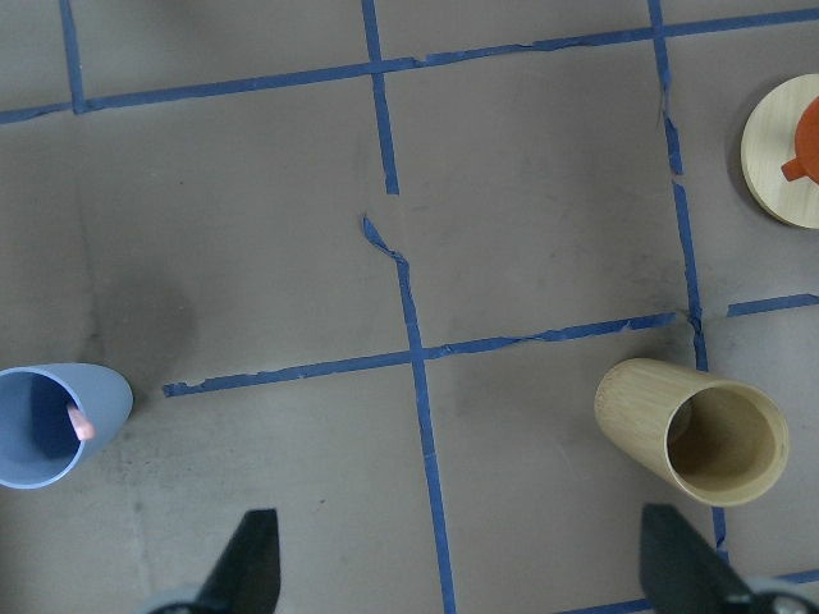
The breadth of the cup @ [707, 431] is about 3.0 inches.
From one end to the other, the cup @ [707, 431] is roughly 5.6 inches.
